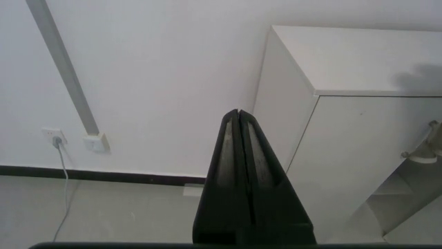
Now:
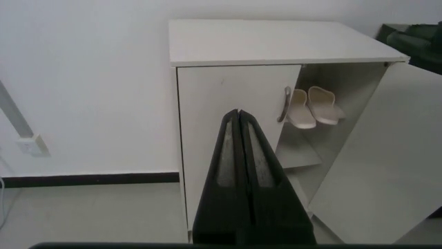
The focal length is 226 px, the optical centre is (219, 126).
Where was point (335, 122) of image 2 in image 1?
out of view
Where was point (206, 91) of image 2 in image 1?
[340, 123]
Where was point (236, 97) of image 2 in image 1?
[369, 129]
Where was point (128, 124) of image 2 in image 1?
[194, 130]
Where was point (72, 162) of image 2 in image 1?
[131, 161]
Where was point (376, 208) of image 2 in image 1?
out of view
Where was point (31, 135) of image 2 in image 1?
[97, 133]
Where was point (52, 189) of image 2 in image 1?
[109, 185]
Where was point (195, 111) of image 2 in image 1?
[318, 143]
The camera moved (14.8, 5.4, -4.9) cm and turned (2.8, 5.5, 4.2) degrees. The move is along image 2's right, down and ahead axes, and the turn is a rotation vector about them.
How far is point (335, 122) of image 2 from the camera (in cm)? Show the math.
In image 1: out of view, so can't triangulate
Estimated depth ≈ 51.5 cm
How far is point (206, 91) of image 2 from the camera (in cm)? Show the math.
In image 1: (340, 123)
Lens distortion: small
Without the rotation = (340, 123) rotated by (-2.8, -5.5, -4.2) degrees = (313, 126)
Shift in x = 313 − 206 = 107 px
Pixels from centre = 313 − 219 = 94 px
Depth = (focal length × move right − pixels from centre × move ahead) / shift = (226 × 14.8 − 94 × (-4.9)) / 107 = (3344.8 − (-460.6)) / 107 = 3805.4 / 107 = 35.6 cm
